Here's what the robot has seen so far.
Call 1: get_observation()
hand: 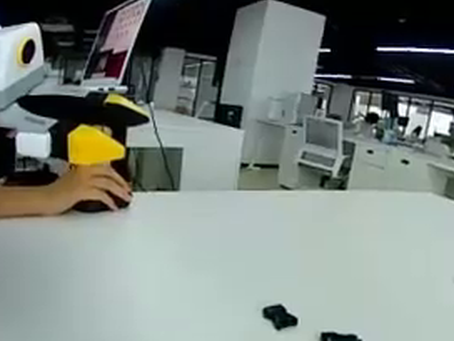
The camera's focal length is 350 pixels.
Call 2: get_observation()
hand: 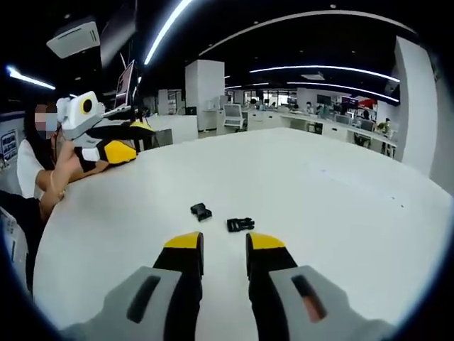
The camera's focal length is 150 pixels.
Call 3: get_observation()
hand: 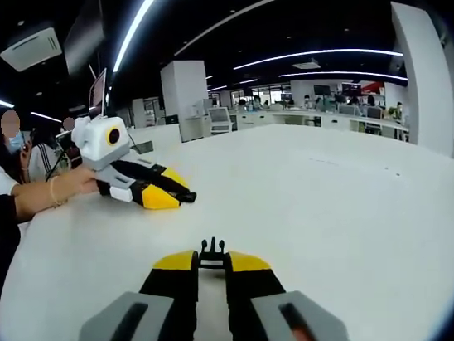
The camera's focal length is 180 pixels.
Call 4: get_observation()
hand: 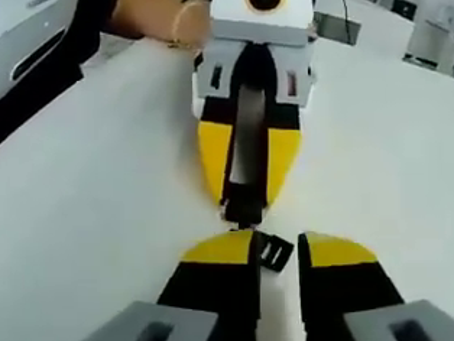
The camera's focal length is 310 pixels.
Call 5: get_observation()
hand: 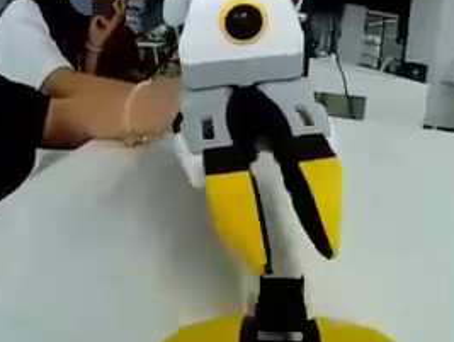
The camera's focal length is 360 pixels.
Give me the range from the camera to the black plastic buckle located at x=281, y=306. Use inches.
5.0 inches
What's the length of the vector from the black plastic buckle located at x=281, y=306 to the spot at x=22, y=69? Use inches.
26.2 inches
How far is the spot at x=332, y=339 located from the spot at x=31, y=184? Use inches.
10.6 inches
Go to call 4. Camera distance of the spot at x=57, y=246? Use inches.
5.7 inches
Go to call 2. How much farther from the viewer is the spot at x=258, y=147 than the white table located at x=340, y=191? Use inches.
10.4 inches
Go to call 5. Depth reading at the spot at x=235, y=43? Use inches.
7.9 inches
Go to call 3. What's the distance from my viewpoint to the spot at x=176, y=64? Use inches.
164.7 inches
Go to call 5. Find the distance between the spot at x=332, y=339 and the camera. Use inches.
3.5 inches
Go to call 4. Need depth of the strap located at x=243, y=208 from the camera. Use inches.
7.1 inches
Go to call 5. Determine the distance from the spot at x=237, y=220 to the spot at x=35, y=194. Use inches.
7.5 inches
